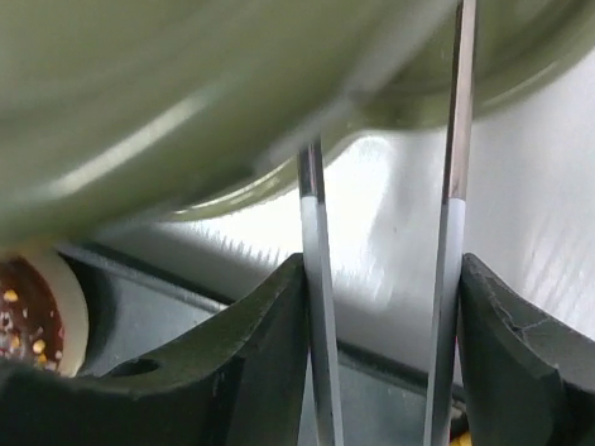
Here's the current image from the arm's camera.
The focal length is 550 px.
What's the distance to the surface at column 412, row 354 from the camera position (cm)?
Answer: Around 19.3 cm
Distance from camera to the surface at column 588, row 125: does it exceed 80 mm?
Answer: Yes
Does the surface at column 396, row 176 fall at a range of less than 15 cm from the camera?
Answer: No
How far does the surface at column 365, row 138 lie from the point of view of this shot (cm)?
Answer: Around 18.6 cm
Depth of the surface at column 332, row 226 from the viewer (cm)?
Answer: Around 19.4 cm
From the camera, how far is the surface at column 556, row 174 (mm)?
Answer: Around 169 mm
